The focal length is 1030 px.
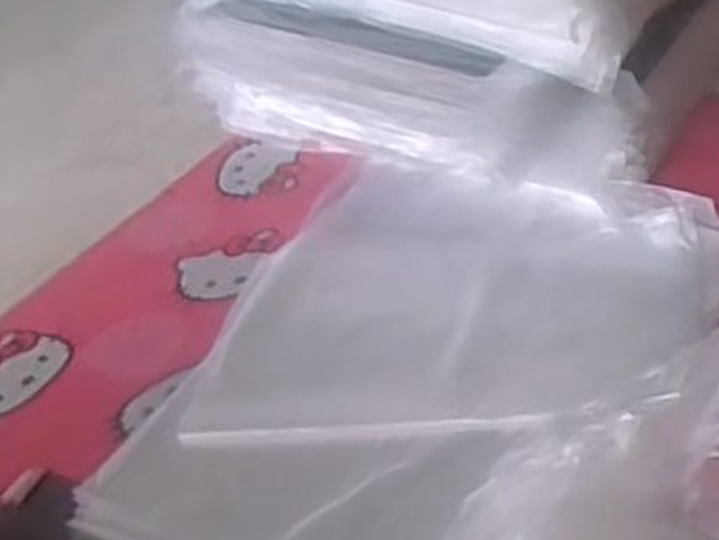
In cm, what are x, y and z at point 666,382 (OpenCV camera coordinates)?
(16.7, 6.1, 55.1)

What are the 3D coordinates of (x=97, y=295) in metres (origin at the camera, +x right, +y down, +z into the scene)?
(-0.185, 0.021, 0.860)

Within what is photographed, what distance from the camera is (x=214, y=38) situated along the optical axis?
0.848m

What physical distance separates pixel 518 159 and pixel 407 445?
0.231m

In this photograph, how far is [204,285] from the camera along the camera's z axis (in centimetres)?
83.6

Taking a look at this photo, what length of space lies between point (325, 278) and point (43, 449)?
0.211m

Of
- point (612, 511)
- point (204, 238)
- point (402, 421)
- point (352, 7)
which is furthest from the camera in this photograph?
point (204, 238)

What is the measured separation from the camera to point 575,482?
525 millimetres

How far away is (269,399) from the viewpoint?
0.703m

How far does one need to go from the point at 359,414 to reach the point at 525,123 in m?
0.233

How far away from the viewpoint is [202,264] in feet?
2.813

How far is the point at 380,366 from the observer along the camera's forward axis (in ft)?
2.285

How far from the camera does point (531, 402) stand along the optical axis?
635 millimetres

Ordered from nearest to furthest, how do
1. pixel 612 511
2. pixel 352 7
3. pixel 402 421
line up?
pixel 612 511, pixel 402 421, pixel 352 7

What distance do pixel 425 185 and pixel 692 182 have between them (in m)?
0.215

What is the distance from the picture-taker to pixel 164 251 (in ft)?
2.899

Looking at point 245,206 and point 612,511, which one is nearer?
point 612,511

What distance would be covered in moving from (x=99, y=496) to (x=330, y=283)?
8.37 inches

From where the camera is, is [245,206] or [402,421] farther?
[245,206]

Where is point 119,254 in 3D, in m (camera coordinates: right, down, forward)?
(-0.176, -0.010, 0.898)

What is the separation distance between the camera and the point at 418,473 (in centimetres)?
60.6

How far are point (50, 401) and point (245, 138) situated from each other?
32.6 centimetres

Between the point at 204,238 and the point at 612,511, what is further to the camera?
the point at 204,238
